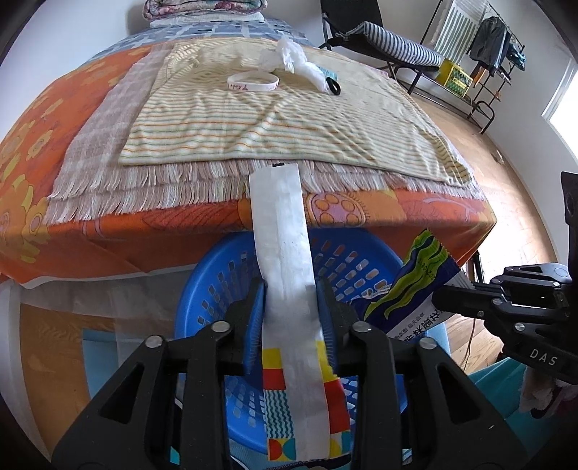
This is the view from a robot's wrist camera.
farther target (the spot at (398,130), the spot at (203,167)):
The spot at (398,130).
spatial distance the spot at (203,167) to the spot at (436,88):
106.8 inches.
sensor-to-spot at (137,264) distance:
9.0 inches.
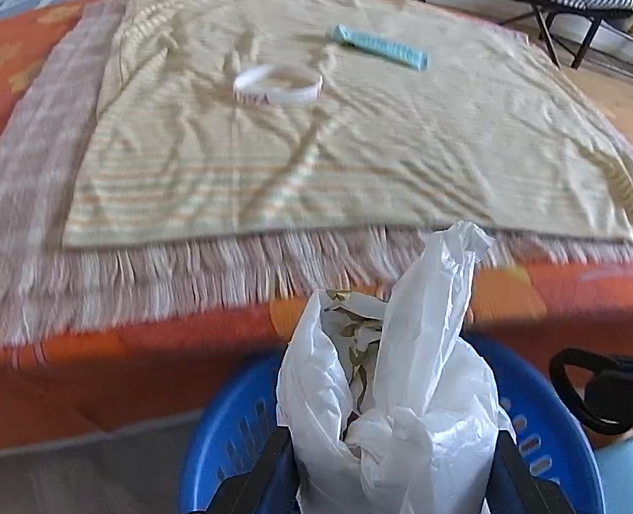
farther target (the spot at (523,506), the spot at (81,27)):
The spot at (81,27).
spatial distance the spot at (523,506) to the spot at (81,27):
23.7 inches.
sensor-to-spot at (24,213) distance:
9.3 inches.
